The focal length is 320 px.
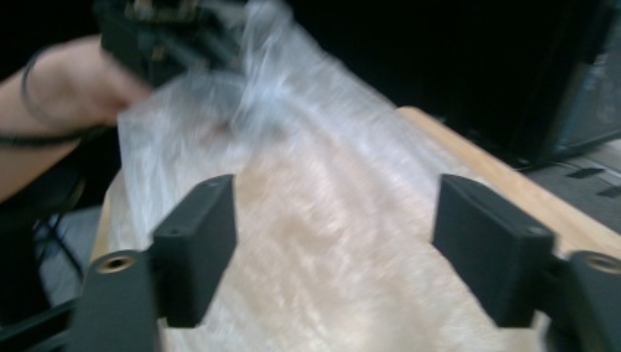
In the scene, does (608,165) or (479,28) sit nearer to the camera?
(479,28)

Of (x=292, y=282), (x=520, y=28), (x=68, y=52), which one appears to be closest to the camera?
(x=68, y=52)

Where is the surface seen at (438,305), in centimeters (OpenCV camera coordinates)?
(12.8, 12.9, 31.4)

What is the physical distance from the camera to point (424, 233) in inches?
15.34

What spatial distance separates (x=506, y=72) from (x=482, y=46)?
0.142m

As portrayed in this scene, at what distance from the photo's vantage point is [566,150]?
138.2cm

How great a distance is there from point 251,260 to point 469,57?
1364 mm

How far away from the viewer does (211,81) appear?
210mm

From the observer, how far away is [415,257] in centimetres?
36.4

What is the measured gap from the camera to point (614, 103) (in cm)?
133.8

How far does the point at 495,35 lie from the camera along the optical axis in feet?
4.013

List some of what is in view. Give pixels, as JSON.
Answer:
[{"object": "bag", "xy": [322, 147]}]

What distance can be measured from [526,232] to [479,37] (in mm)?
1483

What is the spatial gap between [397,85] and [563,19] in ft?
2.030

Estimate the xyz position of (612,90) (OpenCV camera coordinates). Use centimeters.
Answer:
(123.3, -34.8, 128.9)

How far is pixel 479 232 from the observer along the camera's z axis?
79mm

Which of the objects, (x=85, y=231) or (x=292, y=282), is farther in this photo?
(x=85, y=231)

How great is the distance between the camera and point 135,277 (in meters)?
0.061
